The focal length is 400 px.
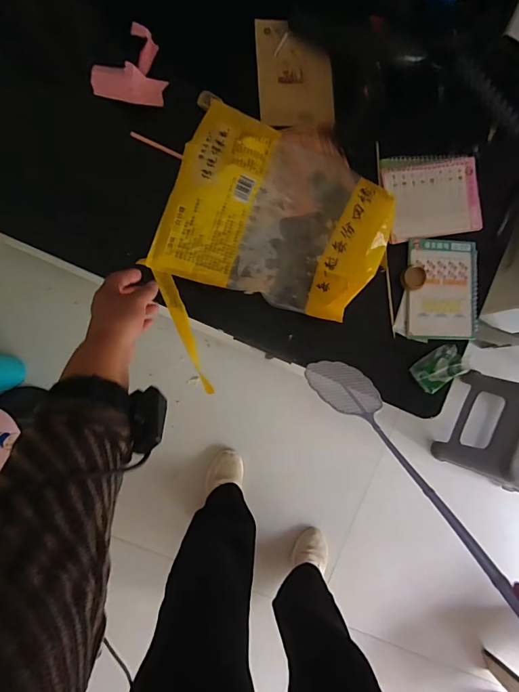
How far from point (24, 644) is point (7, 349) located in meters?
0.907

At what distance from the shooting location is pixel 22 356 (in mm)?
964

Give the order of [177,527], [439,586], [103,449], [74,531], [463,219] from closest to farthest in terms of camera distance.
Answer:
[74,531] < [103,449] < [463,219] < [177,527] < [439,586]

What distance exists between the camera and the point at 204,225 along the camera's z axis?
2.012ft

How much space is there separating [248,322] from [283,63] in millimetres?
449

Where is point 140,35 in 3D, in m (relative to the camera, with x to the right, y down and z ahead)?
(-0.188, -0.491, 0.631)

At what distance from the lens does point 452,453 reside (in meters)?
1.085

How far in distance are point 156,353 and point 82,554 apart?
0.843 metres

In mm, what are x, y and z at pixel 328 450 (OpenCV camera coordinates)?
(195, 295, 1123)

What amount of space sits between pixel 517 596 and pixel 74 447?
1.422 ft

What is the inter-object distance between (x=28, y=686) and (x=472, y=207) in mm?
811

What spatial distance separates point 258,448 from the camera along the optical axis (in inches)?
44.02

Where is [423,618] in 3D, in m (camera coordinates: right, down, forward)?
(0.515, 0.858, 1.255)

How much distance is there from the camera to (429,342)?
0.698 meters

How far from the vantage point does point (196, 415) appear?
1.117m

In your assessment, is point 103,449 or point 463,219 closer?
point 103,449

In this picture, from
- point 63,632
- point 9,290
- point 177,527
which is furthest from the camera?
point 177,527

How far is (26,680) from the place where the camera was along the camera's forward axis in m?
0.185

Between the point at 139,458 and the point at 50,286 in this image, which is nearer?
the point at 139,458

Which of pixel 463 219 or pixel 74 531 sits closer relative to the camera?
pixel 74 531

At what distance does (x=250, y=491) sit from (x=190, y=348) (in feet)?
1.968

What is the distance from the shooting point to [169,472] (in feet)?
3.570

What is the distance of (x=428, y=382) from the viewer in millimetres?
677
